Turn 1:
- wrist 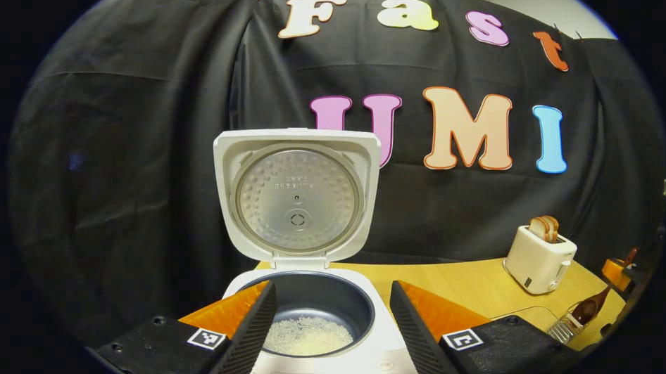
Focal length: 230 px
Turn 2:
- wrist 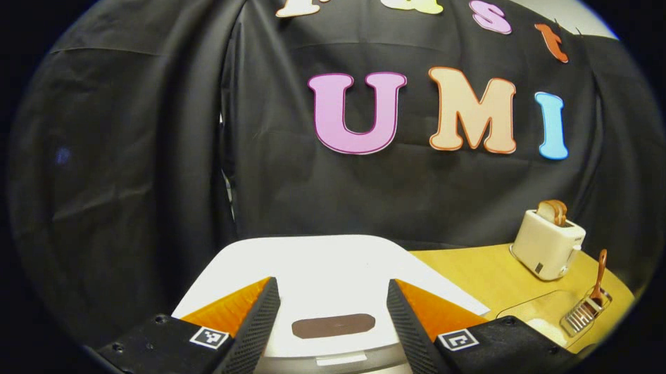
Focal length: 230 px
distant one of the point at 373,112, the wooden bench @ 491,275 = the point at 373,112
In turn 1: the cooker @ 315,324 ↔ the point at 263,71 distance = 86.7 cm
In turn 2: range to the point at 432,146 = 60.2 cm
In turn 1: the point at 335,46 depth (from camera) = 64.4 cm
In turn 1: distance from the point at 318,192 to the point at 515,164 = 68.2 cm
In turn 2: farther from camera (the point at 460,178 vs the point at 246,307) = the point at 460,178
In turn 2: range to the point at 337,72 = 60.9 cm
